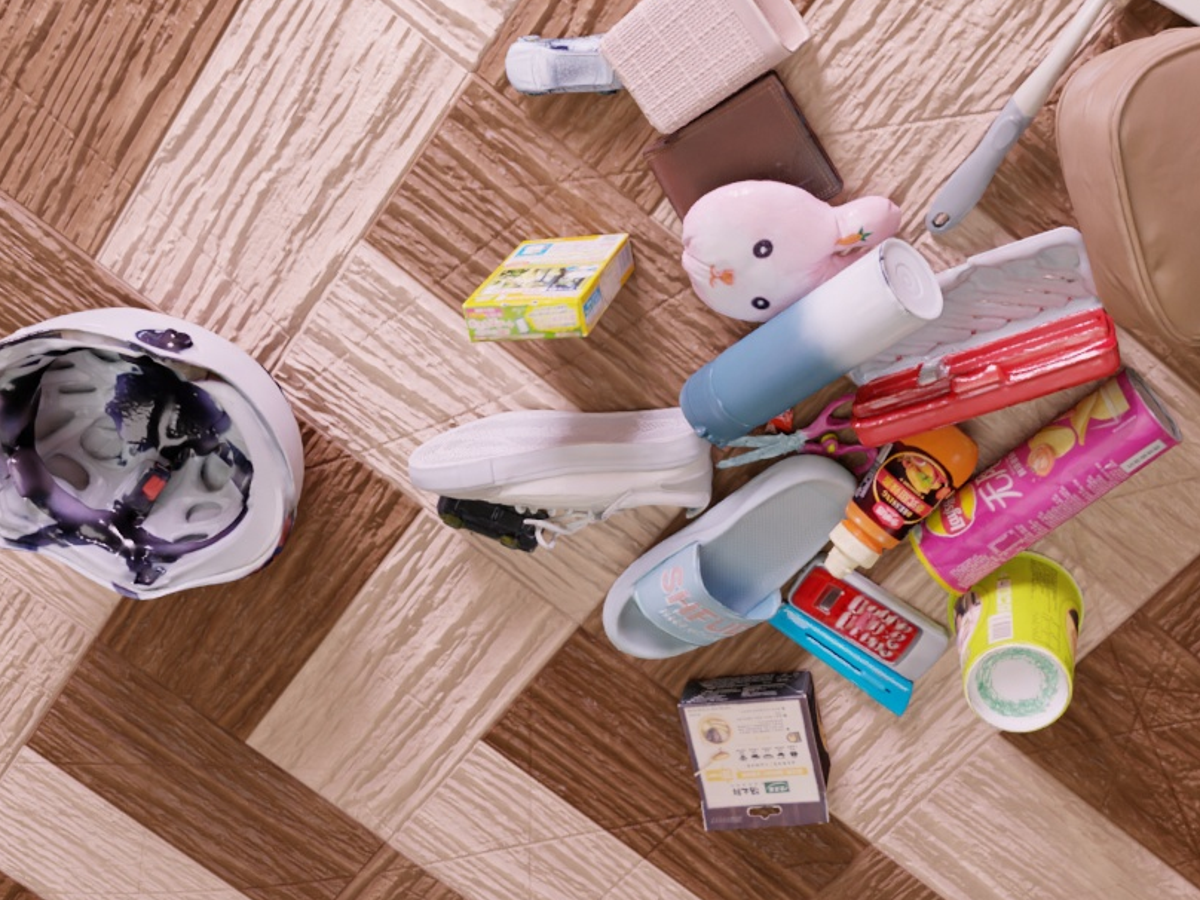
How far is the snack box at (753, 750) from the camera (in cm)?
118.0
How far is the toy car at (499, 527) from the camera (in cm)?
113.3
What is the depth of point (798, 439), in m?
1.054
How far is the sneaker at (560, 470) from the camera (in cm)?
109.0
